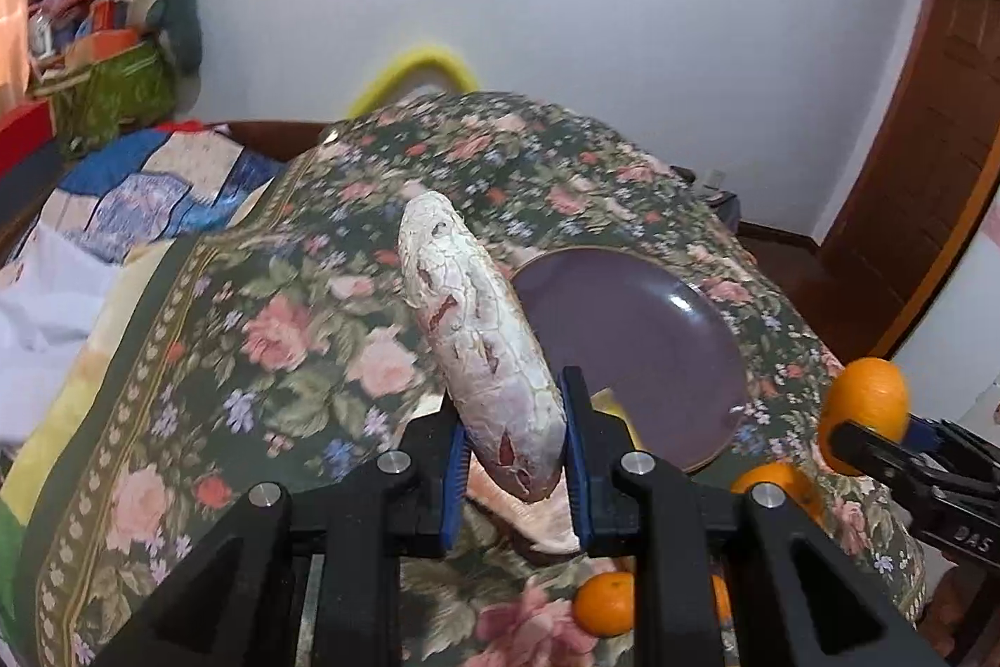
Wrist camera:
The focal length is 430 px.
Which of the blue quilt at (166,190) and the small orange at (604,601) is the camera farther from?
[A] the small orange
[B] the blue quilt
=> [B]
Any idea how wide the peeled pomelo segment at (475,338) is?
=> 2.2 centimeters
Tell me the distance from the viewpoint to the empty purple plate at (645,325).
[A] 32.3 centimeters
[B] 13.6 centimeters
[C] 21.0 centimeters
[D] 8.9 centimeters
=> [A]
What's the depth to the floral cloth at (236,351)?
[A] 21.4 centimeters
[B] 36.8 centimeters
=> [A]
